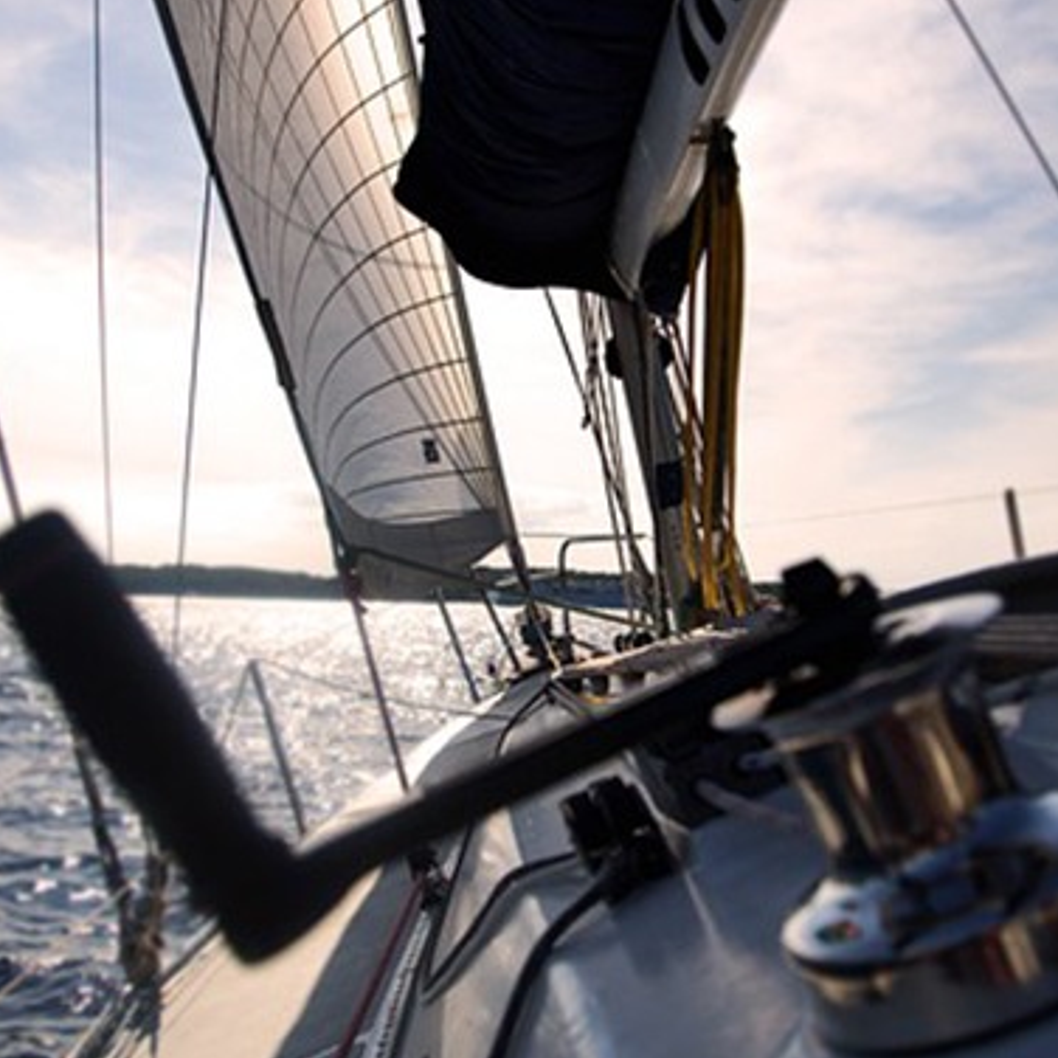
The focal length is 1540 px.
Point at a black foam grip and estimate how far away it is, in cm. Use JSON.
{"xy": [147, 727], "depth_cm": 42.2}
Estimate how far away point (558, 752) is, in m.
0.44
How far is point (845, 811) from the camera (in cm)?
53.0
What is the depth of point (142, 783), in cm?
42.0
